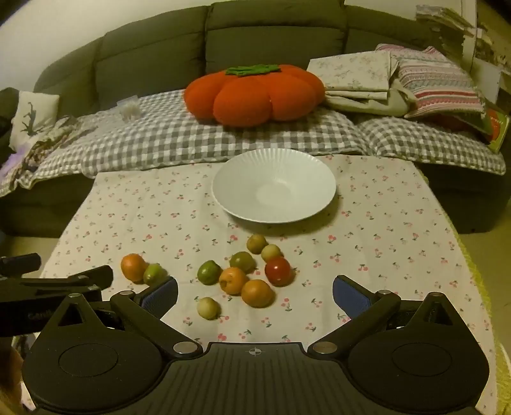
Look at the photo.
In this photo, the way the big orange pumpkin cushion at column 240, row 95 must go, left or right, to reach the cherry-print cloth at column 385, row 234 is right.
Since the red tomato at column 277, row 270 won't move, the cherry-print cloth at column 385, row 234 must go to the left in the image to meet it.
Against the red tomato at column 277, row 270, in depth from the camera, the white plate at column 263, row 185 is farther.
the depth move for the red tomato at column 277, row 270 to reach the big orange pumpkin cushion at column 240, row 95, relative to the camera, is farther
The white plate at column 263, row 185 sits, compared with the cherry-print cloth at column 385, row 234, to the left in the photo.
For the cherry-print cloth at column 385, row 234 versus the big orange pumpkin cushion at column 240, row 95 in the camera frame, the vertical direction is down.
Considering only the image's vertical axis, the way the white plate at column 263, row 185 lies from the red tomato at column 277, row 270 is up.
